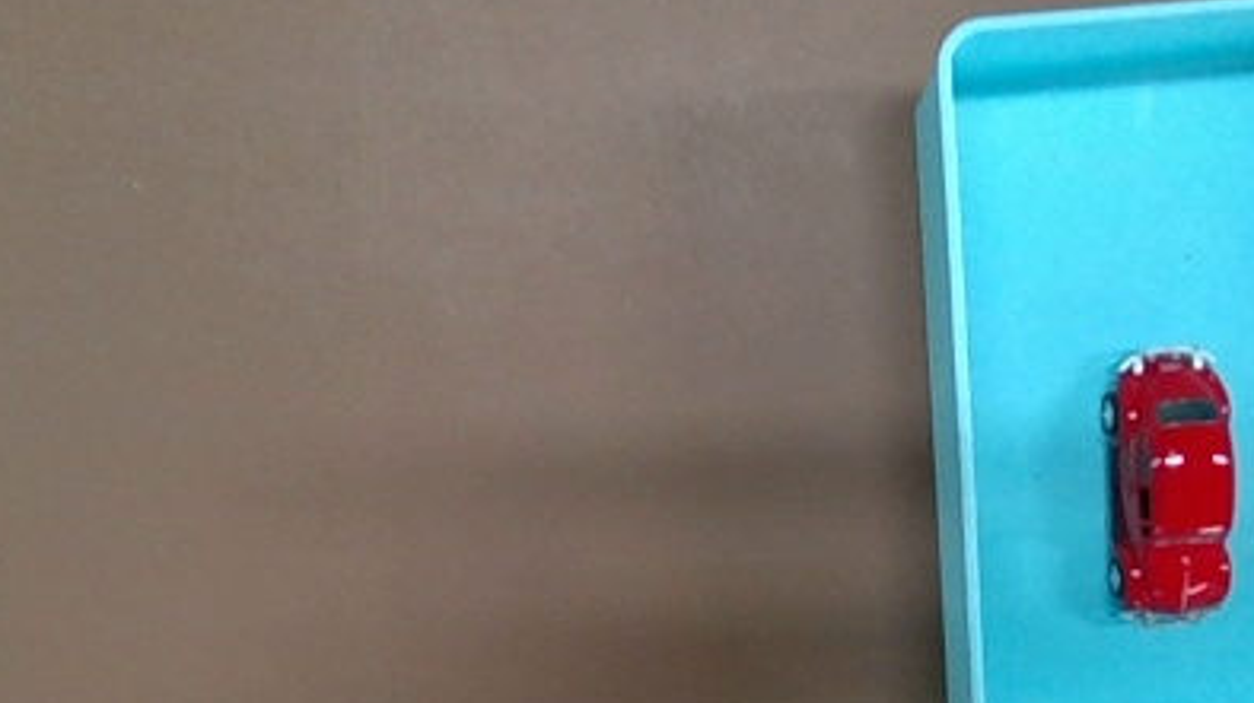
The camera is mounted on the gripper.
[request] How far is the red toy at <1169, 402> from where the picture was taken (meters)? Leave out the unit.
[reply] 0.485
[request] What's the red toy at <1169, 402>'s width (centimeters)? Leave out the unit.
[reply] 4.4
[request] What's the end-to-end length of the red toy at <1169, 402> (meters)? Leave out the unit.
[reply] 0.109
